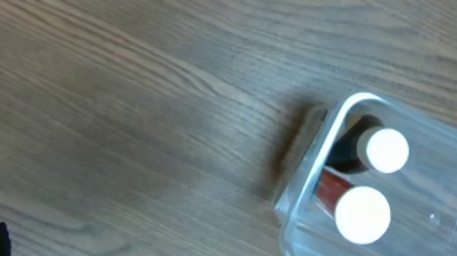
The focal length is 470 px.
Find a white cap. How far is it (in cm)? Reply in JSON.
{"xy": [363, 207], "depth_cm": 28.4}
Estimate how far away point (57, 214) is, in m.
0.398
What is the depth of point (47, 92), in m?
0.399
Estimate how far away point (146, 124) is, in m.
0.408
